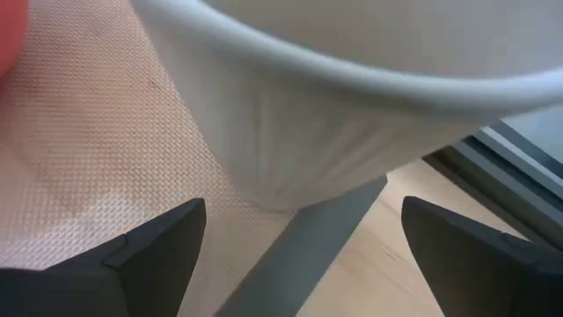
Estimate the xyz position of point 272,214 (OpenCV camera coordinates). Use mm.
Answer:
(-3, 25, 133)

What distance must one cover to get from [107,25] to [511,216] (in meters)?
0.24

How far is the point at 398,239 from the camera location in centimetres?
13.8

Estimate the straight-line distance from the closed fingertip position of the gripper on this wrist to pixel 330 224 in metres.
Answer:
0.03

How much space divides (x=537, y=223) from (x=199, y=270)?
0.546 ft

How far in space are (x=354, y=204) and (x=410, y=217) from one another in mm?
40

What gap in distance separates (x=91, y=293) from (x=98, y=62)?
140mm

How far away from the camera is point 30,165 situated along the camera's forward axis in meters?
0.12

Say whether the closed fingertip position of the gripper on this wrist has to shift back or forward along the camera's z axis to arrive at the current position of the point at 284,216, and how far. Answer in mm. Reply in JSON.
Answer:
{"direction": "forward", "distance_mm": 24}

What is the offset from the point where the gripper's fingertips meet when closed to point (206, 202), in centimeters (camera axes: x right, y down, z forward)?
(-4.4, 0.1, 2.1)

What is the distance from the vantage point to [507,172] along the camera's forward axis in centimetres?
15.5

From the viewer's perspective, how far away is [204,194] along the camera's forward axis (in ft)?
0.43

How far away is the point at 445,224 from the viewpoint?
0.271ft

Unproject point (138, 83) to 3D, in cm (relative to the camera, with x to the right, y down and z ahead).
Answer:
(-7.3, -4.0, 14.8)

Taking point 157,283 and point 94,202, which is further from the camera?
point 94,202

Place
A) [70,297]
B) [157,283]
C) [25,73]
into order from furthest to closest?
[25,73]
[157,283]
[70,297]

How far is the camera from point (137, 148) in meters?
0.14

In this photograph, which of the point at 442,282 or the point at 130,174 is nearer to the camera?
the point at 442,282

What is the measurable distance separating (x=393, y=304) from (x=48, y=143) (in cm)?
17.3

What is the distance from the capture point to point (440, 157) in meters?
0.16

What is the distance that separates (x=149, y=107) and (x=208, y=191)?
0.05m

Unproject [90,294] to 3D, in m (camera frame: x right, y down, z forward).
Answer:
(-0.033, 0.024, 0.050)

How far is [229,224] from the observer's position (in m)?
0.13

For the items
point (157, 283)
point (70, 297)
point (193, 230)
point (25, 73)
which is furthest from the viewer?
point (25, 73)

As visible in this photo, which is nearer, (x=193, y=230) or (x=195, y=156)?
(x=193, y=230)

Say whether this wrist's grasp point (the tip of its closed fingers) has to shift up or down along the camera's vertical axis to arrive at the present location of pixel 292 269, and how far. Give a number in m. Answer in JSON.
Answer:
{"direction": "down", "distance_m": 0.029}

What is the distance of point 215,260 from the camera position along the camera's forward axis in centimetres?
12.2
